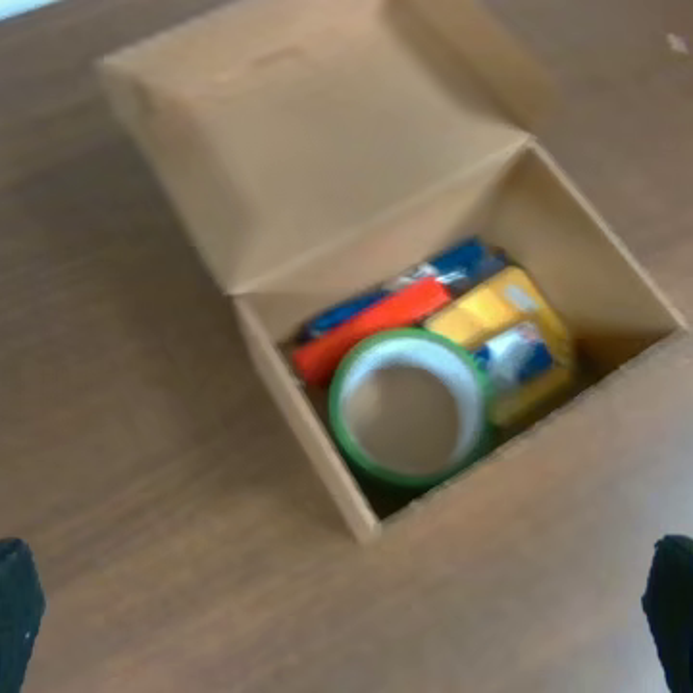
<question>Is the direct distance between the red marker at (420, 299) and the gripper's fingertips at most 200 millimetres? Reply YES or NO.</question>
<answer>NO.</answer>
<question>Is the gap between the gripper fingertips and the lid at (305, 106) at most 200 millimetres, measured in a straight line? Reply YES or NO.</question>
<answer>NO.</answer>
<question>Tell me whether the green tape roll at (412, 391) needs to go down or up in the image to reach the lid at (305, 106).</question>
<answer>up</answer>
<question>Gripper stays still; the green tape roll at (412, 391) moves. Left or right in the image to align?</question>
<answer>left</answer>
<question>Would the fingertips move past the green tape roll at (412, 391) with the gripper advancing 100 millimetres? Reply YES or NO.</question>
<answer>NO.</answer>
